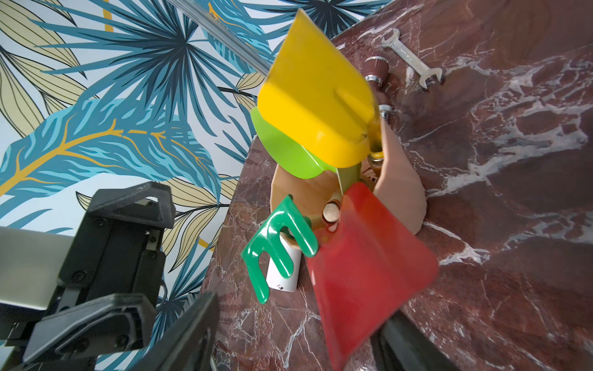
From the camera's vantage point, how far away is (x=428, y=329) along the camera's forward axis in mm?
192

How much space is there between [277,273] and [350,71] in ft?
0.872

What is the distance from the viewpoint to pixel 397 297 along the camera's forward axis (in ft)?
0.277

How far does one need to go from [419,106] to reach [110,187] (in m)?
0.670

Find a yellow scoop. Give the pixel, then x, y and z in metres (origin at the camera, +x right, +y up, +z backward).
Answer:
[315,96], at (0.014, 0.046, -0.119)

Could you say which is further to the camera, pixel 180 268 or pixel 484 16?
pixel 180 268

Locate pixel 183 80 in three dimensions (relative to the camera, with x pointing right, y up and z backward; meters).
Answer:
(-0.306, 0.270, -0.593)

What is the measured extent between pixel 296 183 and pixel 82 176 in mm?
542

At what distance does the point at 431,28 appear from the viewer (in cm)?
29.2

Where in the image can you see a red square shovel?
(369, 257)

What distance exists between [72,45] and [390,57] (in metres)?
0.661

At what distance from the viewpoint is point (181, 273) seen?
63.2cm

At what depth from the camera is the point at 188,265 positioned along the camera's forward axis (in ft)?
2.111

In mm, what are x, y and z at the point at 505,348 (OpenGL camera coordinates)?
(160, -116, -156)

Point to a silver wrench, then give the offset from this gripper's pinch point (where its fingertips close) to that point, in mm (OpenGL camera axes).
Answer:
[411,61], offset (170, 211, -199)

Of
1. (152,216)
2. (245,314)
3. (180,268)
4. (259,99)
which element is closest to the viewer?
(259,99)

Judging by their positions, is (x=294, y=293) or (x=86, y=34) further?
(x=86, y=34)

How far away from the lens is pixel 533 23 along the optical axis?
8.07 inches

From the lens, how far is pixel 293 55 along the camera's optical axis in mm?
111

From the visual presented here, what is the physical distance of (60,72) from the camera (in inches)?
17.72
